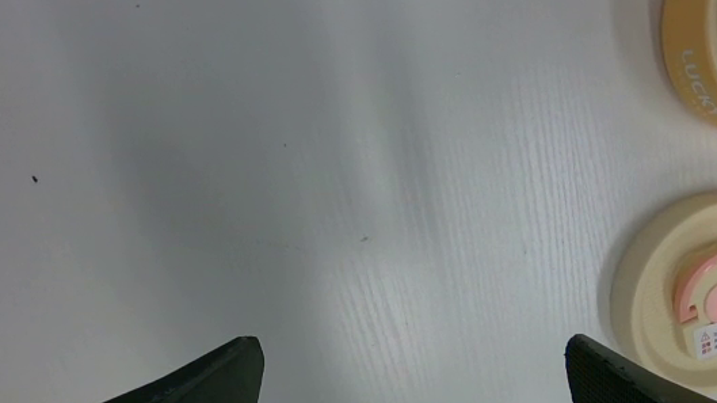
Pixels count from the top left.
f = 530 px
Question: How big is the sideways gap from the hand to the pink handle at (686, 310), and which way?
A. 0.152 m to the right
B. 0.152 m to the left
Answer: A. 0.152 m to the right

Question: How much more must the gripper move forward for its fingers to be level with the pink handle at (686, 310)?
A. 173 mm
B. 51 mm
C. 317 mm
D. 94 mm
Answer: D. 94 mm

